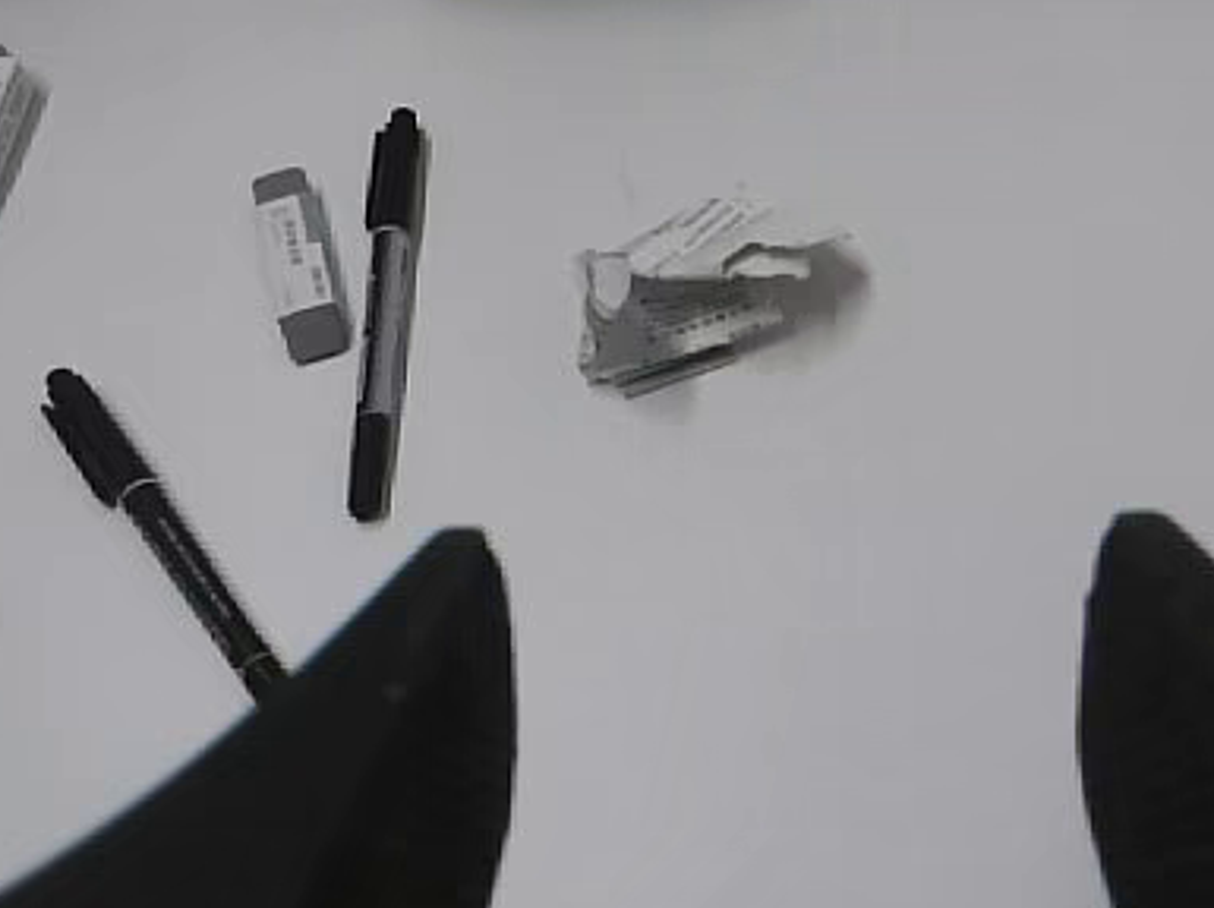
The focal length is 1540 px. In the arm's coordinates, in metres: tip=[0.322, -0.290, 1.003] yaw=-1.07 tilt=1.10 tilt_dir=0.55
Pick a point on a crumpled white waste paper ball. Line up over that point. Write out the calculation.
Crumpled white waste paper ball: pixel (695, 288)
Where the gripper would land: below the picture
Error right in the picture: about -0.041 m
Error up in the picture: about 0.205 m
Picture right, in the arm's axes = (cos(yaw), sin(yaw)) = (cos(-1.07), sin(-1.07)) = (0.480, -0.877)
Picture up, in the arm's axes = (-sin(yaw), cos(yaw)) = (0.877, 0.480)
Move = error right * picture right + error up * picture up = -0.041 * (0.480, -0.877) + 0.205 * (0.877, 0.480) = (0.160, 0.134) m
Goal = tip + move = (0.322, -0.290) + (0.160, 0.134) = (0.482, -0.156) m
Length of the move = sqrt(0.160^2 + 0.134^2) = 0.209 m
Lined up to begin with (within 0.02 m)? 0.209 >= 0.02, so no
